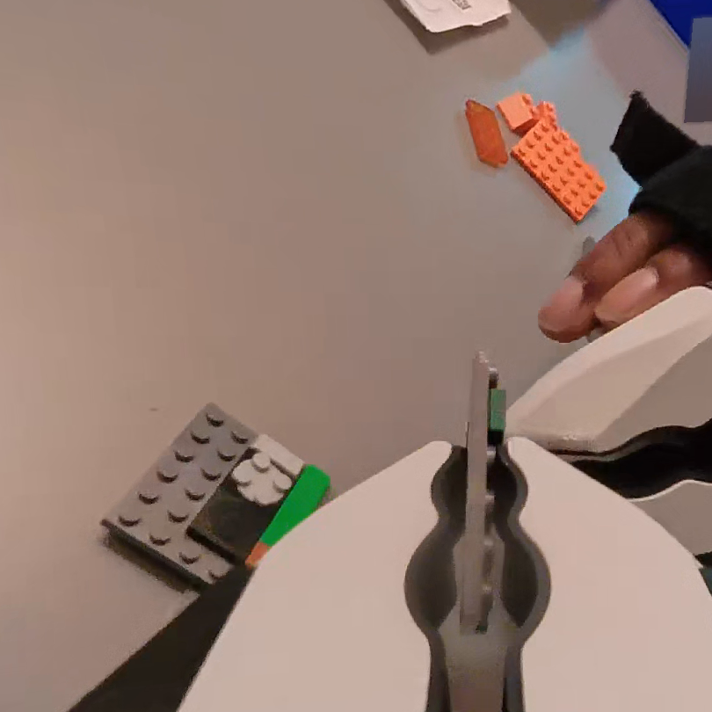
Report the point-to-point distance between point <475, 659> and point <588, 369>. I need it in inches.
4.3
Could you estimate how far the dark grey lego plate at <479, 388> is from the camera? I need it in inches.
5.0
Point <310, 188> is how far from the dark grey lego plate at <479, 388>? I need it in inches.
6.9
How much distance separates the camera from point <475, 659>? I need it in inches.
8.0
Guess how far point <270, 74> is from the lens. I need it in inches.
12.3
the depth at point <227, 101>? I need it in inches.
11.5
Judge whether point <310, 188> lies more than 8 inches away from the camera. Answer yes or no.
Yes
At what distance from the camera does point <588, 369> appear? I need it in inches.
5.7
